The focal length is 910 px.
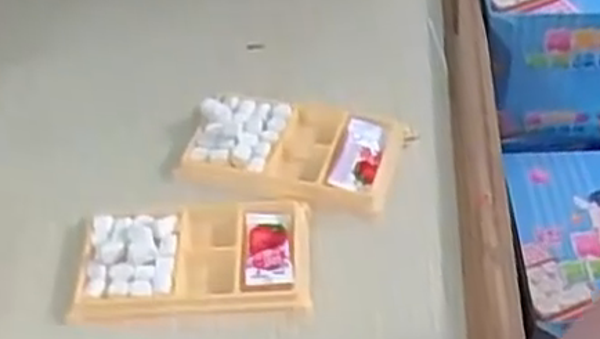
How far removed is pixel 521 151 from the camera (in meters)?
0.737

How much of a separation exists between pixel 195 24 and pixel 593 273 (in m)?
0.372

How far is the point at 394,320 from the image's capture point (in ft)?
1.692

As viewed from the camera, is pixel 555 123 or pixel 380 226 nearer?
pixel 380 226

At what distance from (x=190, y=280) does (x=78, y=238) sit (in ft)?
0.247

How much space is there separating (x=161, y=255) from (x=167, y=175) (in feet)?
0.257

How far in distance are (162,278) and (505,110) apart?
32.9 centimetres

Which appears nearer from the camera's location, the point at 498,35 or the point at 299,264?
the point at 299,264

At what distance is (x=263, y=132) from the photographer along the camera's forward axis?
1.955ft

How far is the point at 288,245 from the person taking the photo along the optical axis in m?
0.530

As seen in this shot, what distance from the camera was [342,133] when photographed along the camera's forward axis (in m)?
0.584

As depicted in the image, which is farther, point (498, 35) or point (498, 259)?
point (498, 35)

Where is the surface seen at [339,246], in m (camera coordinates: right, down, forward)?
(0.023, 0.046, 0.543)

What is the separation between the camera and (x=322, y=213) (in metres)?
0.558

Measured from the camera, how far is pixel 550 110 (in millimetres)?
721

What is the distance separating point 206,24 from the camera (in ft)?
2.497

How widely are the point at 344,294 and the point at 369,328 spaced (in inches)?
0.93

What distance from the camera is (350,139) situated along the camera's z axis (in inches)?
22.86

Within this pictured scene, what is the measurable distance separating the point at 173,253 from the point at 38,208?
15.0 centimetres

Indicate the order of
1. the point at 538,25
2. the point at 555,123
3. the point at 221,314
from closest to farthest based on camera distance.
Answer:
the point at 221,314 → the point at 538,25 → the point at 555,123

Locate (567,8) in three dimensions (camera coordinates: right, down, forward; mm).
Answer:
(193, -115, 658)

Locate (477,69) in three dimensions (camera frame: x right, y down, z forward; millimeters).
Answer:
(134, -75, 690)

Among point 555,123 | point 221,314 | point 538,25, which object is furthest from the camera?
point 555,123
